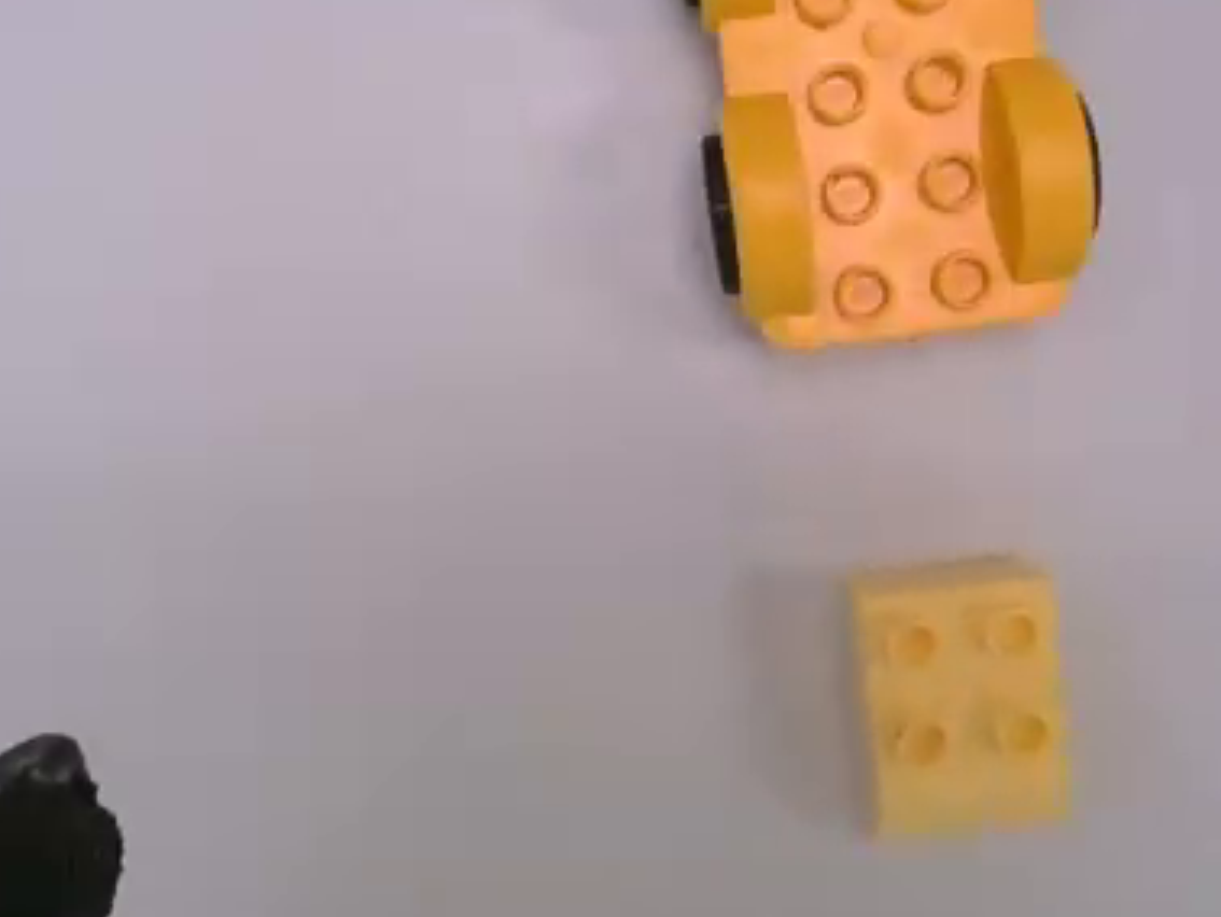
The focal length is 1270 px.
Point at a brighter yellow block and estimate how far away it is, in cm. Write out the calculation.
Position in the image: (954, 634)
Endpoints: (863, 707), (1058, 686)
Size in pixels = √((1058 − 863)² + (707 − 686)²) = 196 px
Real size ≈ 3.2 cm
Depth = focal length × real size ÷ size in pixels = 1270 × 3.2 ÷ 196 = 20.7 cm
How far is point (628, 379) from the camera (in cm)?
22.1
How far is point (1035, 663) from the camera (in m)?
0.203
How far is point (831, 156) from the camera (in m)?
0.199
